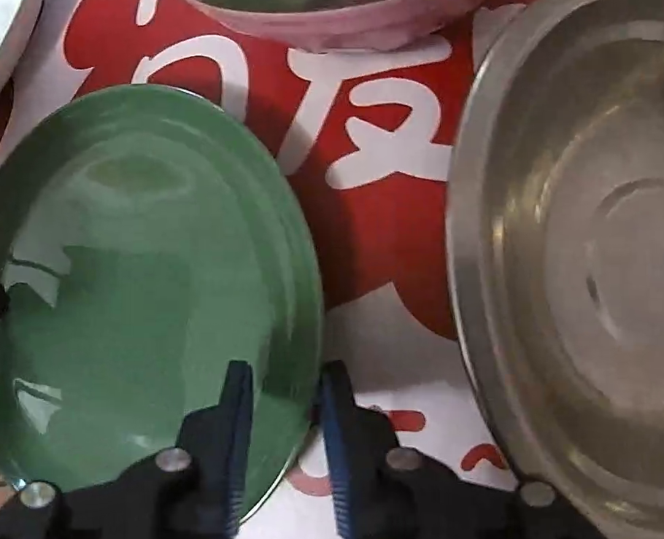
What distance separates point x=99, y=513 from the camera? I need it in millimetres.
Point x=99, y=513 sits about 61 millimetres away.

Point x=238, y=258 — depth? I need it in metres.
Around 0.142 metres.

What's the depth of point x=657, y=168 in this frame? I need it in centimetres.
11.9 centimetres from the camera.

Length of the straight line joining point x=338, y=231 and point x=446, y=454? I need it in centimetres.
About 7.9 centimetres, straight-line.

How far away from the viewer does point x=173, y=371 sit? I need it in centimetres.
About 14.6 centimetres from the camera.

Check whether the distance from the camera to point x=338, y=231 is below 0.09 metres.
No.

